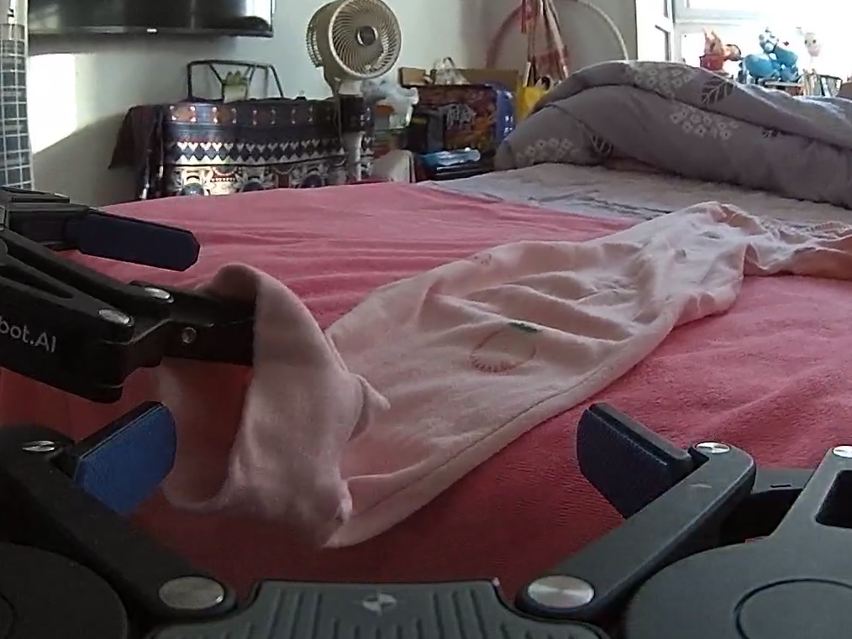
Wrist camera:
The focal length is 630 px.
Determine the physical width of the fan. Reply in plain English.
To fit around the fan, the fingers should spread 11.0 inches.
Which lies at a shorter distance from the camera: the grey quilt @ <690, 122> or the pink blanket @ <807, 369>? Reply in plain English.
Out of the grey quilt and the pink blanket @ <807, 369>, closest to the camera is the pink blanket.
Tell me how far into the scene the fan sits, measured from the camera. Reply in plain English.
The estimated depth of the fan from the camera is 69.1 inches.
